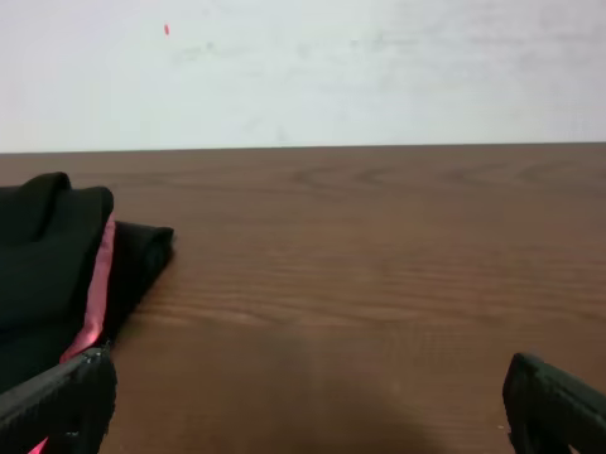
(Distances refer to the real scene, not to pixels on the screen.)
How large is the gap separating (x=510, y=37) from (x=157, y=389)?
1.855 feet

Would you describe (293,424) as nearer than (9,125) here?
Yes

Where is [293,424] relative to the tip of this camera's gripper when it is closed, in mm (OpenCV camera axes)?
(-6, 88, 157)

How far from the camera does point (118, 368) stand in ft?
0.956

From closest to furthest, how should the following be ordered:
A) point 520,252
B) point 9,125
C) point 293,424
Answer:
point 293,424 → point 520,252 → point 9,125

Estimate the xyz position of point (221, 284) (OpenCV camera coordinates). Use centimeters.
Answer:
(-7.2, 5.1, 36.4)

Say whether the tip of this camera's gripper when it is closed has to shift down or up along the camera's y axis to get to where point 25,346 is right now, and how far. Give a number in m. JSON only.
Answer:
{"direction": "down", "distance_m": 0.033}

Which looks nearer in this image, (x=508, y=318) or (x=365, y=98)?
(x=508, y=318)

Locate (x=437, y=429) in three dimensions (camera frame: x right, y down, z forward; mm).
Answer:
(81, 122, 245)

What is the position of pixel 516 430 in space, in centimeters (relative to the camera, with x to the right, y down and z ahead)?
(4.7, 4.5, 9.0)

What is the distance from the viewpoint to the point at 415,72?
21.66 inches

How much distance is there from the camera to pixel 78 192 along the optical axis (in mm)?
322

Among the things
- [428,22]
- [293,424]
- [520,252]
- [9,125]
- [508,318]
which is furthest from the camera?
[9,125]

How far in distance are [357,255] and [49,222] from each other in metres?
0.255

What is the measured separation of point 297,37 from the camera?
533mm

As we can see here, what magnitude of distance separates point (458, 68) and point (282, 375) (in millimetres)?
466

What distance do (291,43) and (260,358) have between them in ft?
1.360

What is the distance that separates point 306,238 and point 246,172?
0.176 meters

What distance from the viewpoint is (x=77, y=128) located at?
61.3cm

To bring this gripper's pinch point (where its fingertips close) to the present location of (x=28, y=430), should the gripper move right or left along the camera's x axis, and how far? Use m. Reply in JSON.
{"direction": "left", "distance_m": 0.046}

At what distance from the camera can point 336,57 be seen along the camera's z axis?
544 millimetres

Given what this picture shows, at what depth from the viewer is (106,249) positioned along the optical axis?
12.99 inches

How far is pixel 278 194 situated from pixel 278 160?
9.7 centimetres

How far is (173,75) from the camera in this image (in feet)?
1.857

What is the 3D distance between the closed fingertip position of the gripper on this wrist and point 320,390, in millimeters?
192

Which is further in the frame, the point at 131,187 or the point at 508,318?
the point at 131,187

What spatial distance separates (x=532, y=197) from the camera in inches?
18.33
